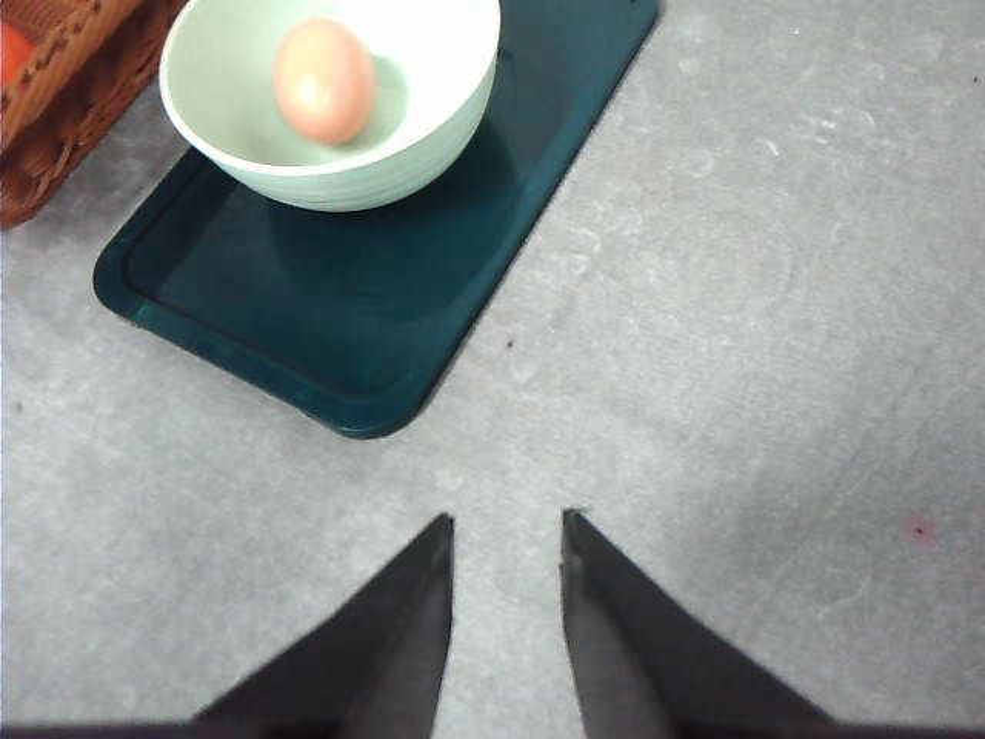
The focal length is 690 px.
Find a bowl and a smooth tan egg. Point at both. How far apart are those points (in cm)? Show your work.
Bowl: pixel (433, 46), depth: about 31.2 cm
Smooth tan egg: pixel (323, 68), depth: about 28.5 cm
Gap in the image plane: about 4.7 cm
Depth gap = 31.2 - 28.5 = 2.7 cm
Straight-line distance = sqrt(gap in the image plane^2 + depth gap^2) = sqrt(4.7^2 + 2.7^2) = 5.4 cm
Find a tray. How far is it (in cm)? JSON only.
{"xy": [343, 314], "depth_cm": 28.7}
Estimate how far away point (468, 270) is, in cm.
29.0
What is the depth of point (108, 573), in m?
0.26
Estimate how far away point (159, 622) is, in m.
0.25
